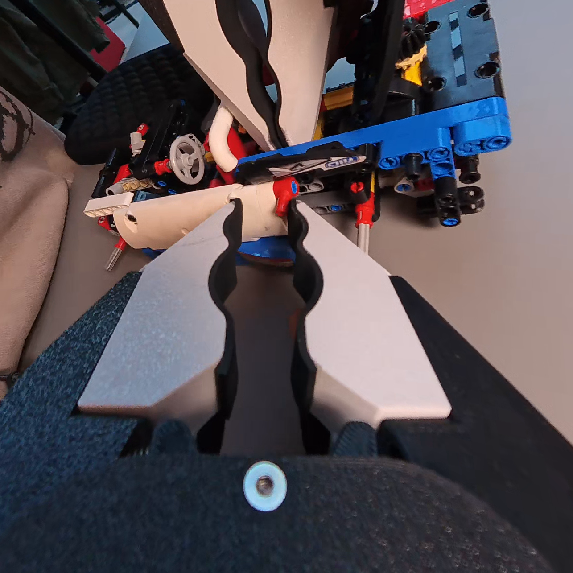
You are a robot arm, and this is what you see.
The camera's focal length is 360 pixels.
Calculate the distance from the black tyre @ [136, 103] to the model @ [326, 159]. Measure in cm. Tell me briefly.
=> Straight-line distance, the black tyre @ [136, 103] to the model @ [326, 159]: 24.2 centimeters.
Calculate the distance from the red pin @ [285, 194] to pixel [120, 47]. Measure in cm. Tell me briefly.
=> Straight-line distance, the red pin @ [285, 194] to pixel [120, 47]: 282.1 centimeters.
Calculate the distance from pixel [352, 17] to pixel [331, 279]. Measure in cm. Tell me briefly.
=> Straight-line distance, pixel [352, 17] to pixel [331, 279]: 9.8 centimeters.
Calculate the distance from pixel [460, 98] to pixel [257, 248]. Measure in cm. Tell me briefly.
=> Straight-line distance, pixel [460, 98] to pixel [257, 248]: 9.5 centimeters.
